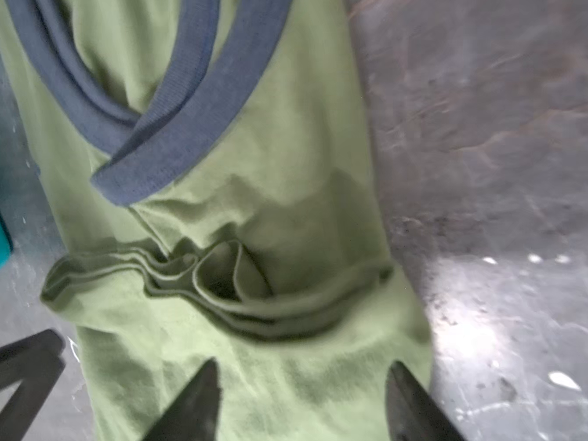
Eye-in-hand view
### Would the gripper's fingertips pass the green cloth at pixel (268, 262) on a forward move of 6 cm? (Y/N)
Y

### Is the green cloth at pixel (268, 262) misaligned with the gripper's forward direction by a distance of more than 0.7 cm? (Y/N)
Y

